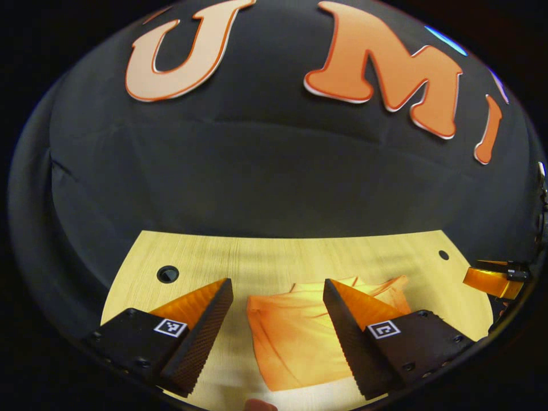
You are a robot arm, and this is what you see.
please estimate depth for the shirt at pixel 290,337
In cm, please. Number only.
25.2
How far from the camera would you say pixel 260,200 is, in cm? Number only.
41.3
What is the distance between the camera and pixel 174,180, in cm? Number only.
37.0
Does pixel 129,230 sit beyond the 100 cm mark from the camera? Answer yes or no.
no
